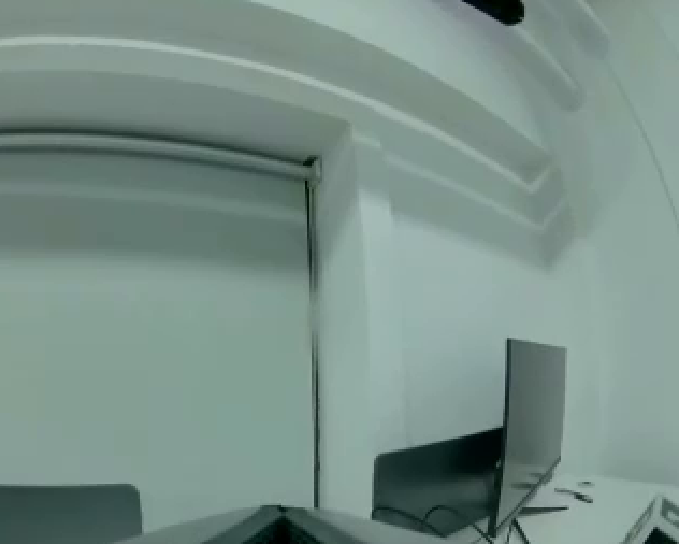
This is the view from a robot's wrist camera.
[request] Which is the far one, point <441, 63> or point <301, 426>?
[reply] point <441, 63>
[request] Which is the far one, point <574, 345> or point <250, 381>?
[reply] point <574, 345>
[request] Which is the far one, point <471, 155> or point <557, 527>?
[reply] point <471, 155>
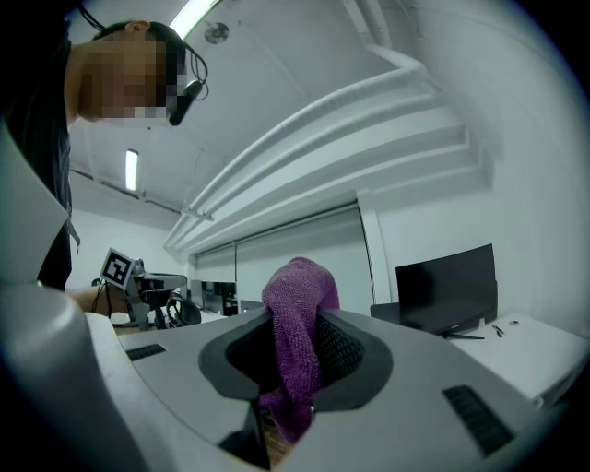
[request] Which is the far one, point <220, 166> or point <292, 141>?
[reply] point <220, 166>
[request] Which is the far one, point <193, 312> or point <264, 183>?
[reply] point <264, 183>
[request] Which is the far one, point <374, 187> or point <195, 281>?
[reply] point <195, 281>
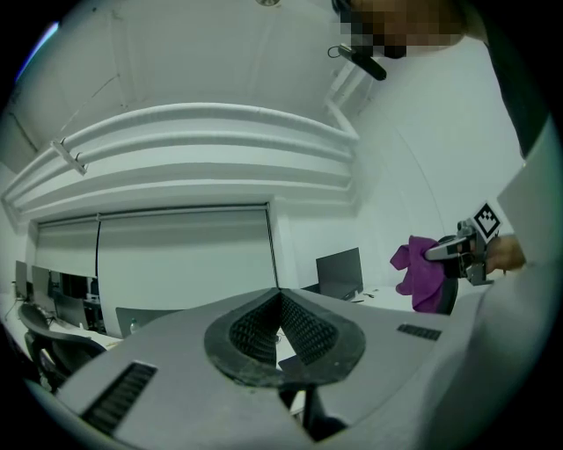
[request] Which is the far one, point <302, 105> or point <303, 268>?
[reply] point <302, 105>
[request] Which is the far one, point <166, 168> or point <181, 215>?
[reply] point <181, 215>
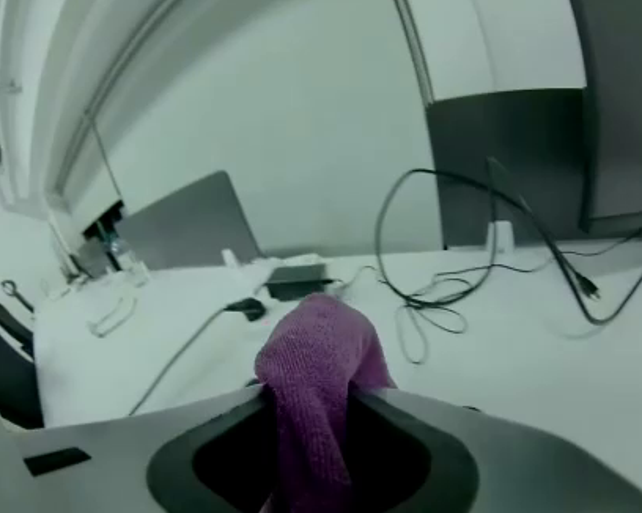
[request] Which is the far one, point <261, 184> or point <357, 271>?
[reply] point <261, 184>
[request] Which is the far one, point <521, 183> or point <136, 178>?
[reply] point <136, 178>
